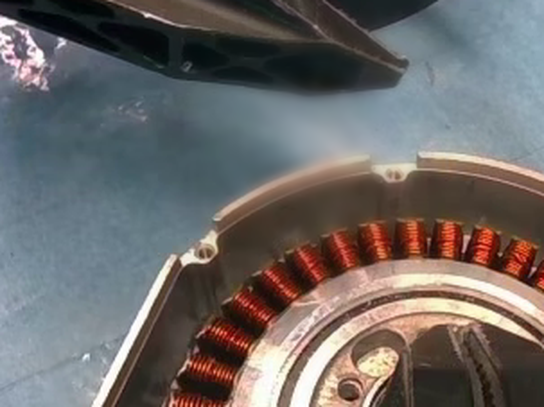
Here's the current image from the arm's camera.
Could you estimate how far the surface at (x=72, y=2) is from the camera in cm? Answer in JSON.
{"answer_cm": 12.7}
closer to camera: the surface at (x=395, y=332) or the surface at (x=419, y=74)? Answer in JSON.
{"answer": "surface at (x=395, y=332)"}
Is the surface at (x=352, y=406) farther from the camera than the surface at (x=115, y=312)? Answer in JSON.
{"answer": false}
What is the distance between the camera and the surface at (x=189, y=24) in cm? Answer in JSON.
{"answer_cm": 12.3}
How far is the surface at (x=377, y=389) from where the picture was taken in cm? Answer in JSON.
{"answer_cm": 10.3}
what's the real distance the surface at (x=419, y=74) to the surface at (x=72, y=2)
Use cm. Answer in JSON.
{"answer_cm": 8.7}
